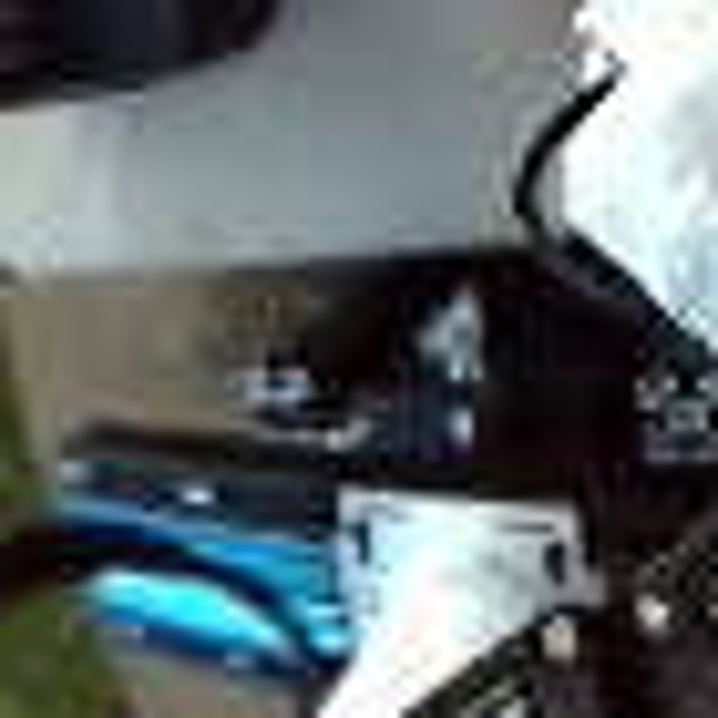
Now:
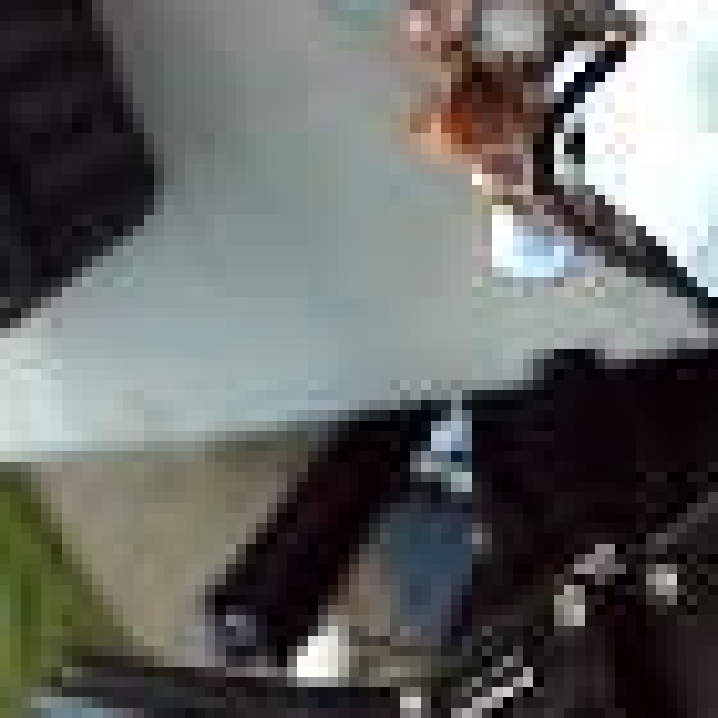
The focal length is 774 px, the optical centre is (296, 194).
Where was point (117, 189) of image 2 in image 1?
[237, 10]
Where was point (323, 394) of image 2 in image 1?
[382, 224]
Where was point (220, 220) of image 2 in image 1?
[326, 53]
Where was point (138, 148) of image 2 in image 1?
out of view
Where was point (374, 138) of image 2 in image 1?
out of view
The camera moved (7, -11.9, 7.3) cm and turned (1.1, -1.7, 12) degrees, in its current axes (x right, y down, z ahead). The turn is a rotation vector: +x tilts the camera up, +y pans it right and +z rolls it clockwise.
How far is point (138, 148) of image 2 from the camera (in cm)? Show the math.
Match in image 1: out of view, so can't triangulate
Depth by eye ≈ 51.2 cm
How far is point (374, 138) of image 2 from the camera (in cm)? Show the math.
Match in image 1: out of view, so can't triangulate
Depth by eye ≈ 44.3 cm
